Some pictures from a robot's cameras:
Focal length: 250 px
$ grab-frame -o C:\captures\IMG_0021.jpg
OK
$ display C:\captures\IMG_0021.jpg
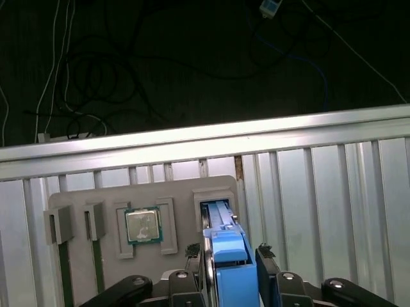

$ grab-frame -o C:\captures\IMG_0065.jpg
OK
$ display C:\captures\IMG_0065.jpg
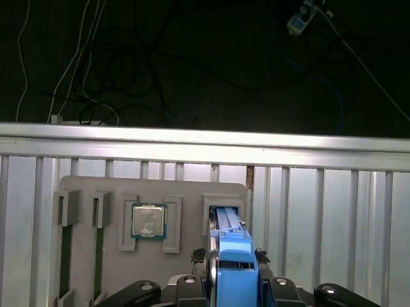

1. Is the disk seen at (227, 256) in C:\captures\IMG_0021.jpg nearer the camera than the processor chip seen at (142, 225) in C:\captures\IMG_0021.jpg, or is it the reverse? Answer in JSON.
{"estimate": "disk"}
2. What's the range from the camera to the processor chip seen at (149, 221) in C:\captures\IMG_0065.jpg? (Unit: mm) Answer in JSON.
{"estimate_mm": 265}
